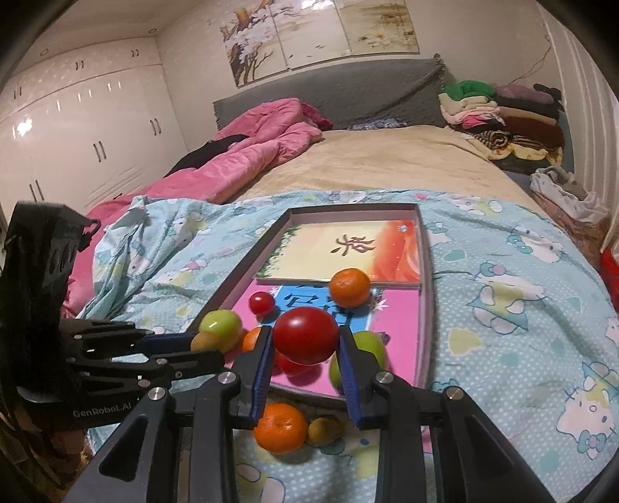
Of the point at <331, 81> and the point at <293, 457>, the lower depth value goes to the point at <293, 457>.
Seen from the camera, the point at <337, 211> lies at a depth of 15 inches.
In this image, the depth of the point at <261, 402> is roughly 3 inches.
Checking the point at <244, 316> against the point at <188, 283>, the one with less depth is the point at <244, 316>.
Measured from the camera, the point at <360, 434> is 5 inches away.
